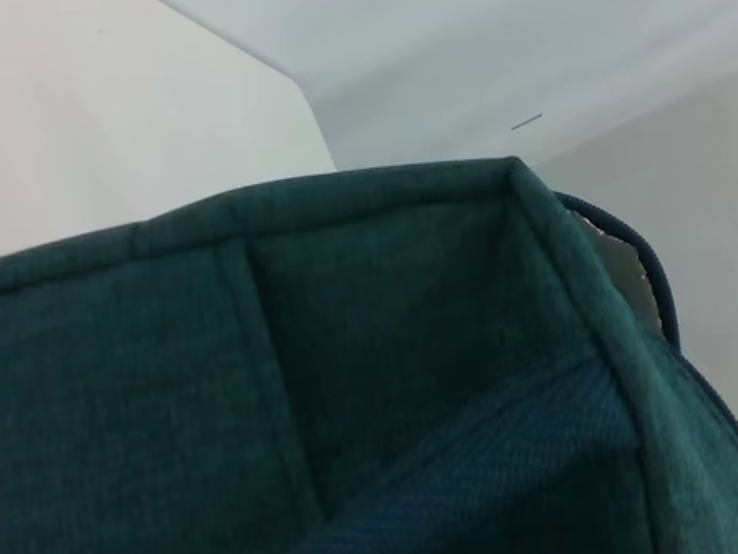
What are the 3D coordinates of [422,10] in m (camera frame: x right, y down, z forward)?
(0.039, -0.197, 0.752)

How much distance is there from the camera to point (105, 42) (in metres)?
0.519

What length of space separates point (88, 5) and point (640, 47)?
73.2 cm

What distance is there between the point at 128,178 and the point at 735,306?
122.7 cm

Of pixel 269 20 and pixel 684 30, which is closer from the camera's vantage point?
pixel 269 20

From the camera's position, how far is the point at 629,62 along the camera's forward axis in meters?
1.134

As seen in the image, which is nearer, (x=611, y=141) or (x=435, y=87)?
(x=435, y=87)

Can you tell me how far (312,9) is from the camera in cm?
67.9

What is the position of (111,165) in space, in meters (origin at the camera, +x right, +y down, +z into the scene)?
(-0.120, -0.052, 0.474)

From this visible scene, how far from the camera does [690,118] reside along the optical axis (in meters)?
1.489

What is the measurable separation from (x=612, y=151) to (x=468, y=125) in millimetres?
467

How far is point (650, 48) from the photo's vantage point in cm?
112.2

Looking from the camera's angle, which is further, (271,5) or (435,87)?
(435,87)

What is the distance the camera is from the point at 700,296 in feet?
4.987

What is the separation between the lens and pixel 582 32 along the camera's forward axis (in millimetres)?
957

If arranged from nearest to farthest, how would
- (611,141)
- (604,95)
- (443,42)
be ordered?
(443,42), (604,95), (611,141)

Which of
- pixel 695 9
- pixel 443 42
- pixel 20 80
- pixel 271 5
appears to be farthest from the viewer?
pixel 695 9

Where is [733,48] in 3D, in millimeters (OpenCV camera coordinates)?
(467, -292, 1302)

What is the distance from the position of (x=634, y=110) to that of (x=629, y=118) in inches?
2.13

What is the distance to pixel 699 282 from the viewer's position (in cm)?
151.8

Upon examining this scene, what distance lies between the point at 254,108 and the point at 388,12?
4.99 inches

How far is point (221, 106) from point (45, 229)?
254 millimetres

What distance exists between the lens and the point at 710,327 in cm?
152.4
